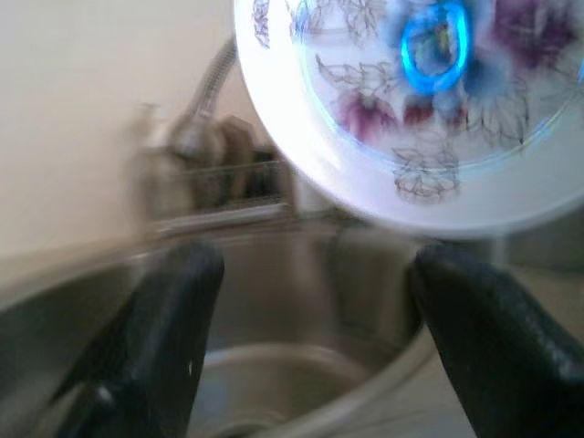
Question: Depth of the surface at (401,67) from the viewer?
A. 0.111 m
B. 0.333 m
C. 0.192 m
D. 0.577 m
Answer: C

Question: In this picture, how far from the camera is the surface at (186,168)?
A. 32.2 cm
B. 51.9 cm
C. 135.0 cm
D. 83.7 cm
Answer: B

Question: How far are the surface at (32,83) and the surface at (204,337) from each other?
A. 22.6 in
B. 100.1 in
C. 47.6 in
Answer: A

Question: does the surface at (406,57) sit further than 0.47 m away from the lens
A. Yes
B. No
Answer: B

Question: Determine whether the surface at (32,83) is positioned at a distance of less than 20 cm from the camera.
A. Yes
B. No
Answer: B

